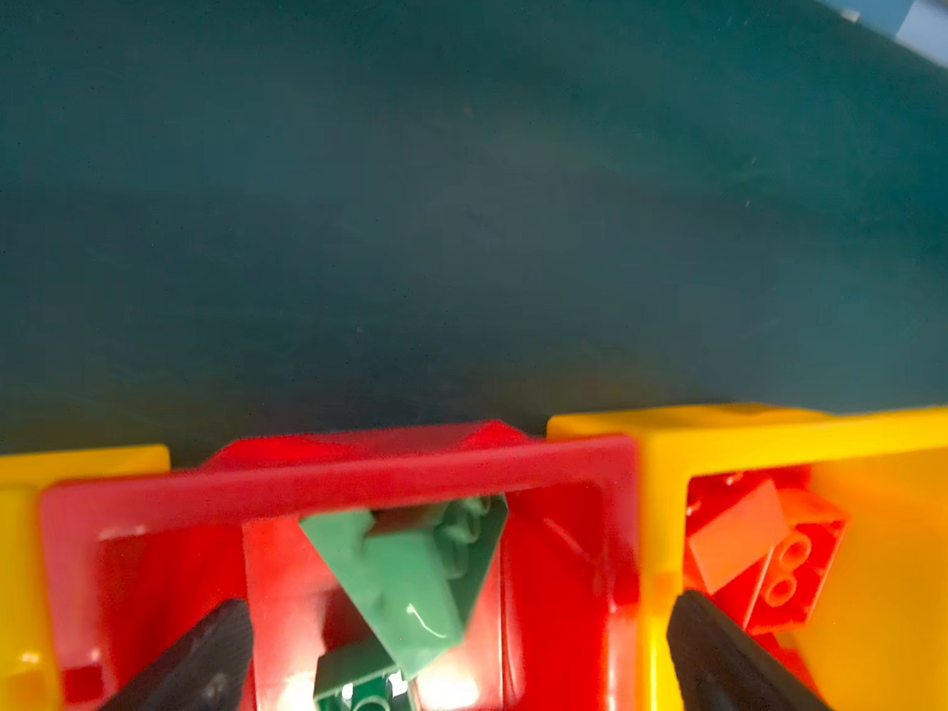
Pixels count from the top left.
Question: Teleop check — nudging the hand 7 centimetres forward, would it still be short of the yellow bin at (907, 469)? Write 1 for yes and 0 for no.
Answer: 0

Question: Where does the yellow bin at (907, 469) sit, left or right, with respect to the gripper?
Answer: Pretty sure it's right.

